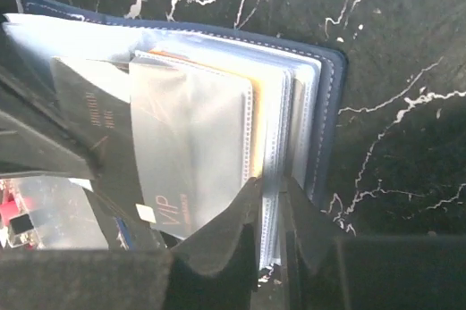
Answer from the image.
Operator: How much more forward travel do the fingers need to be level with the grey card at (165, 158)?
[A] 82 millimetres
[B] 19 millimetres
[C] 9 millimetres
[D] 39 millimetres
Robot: C
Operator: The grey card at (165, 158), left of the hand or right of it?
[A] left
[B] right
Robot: A
